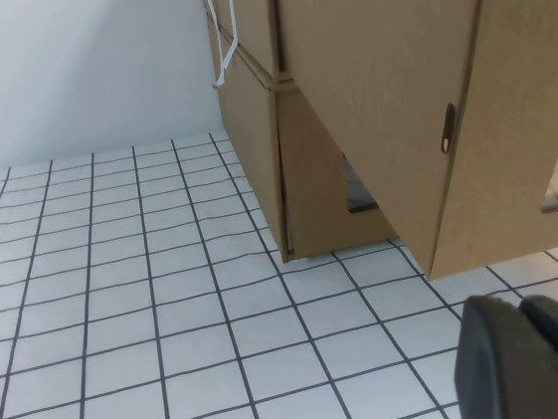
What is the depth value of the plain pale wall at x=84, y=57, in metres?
0.636 metres
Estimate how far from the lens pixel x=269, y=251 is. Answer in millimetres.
473 millimetres
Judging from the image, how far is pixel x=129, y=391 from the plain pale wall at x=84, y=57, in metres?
0.404 metres
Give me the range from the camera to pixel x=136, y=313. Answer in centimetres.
42.1 centimetres
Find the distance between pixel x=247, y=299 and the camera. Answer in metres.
0.420 metres
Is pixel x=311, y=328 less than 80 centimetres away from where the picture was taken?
Yes
